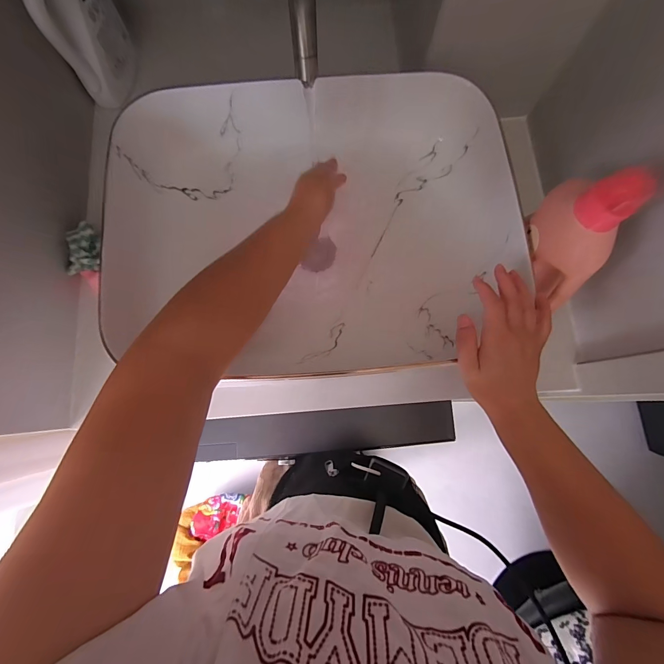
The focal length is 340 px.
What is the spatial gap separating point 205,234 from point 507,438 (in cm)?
47.1

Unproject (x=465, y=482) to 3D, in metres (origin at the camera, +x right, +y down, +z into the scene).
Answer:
(0.538, 0.608, 1.364)

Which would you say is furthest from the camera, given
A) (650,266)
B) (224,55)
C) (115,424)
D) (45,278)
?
(224,55)

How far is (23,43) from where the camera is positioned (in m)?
0.506

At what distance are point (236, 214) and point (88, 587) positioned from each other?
0.478 m

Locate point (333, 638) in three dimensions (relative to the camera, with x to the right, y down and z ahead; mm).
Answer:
(1, 182, 201)

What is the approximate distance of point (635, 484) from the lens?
1485 millimetres

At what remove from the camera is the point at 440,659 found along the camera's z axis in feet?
0.681

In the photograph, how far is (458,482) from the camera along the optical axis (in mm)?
1378

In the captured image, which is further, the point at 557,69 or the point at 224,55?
the point at 224,55

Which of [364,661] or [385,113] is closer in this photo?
[364,661]

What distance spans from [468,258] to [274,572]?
1.416 feet

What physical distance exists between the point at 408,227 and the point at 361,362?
0.219 metres

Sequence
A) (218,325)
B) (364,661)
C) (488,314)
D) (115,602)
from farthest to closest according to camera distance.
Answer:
(488,314) > (218,325) > (364,661) > (115,602)

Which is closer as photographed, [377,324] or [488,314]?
[488,314]

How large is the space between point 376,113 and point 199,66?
0.437 metres

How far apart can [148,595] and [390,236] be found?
1.561ft

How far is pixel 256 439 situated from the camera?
2.018 ft

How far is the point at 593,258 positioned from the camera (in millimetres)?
368

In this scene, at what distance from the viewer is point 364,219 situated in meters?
0.525

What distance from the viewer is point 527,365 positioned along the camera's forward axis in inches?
13.70

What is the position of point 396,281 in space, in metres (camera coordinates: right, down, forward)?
(0.095, -0.075, 0.499)

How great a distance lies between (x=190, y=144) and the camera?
19.44 inches
